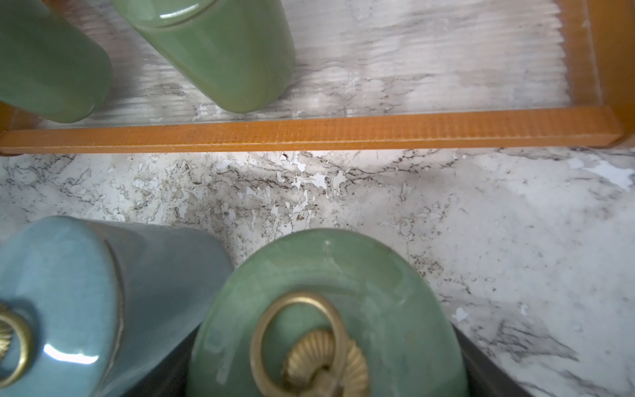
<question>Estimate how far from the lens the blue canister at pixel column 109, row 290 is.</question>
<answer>8.3 centimeters</answer>
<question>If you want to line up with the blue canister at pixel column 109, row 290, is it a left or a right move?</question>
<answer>Left</answer>
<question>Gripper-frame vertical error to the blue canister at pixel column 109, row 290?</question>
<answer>Up by 2.2 centimeters</answer>
